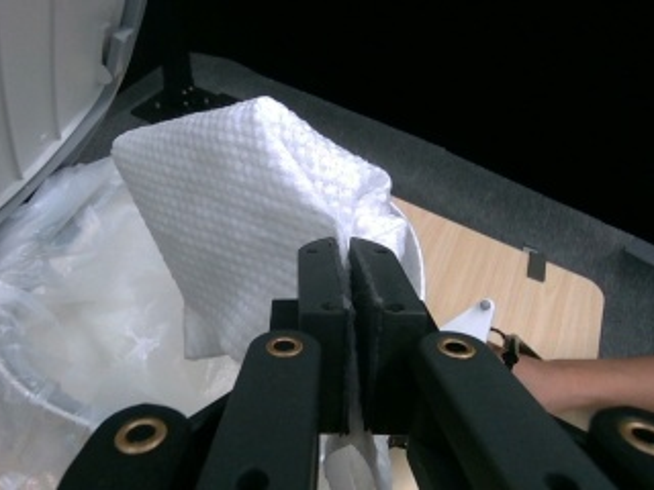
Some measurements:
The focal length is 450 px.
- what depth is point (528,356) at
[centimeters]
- 41.4 centimetres.
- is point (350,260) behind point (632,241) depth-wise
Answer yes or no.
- No.
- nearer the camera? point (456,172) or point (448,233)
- Point (448,233).
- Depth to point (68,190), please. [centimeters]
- 23.1 centimetres.
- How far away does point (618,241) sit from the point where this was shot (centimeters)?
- 158.5 centimetres.
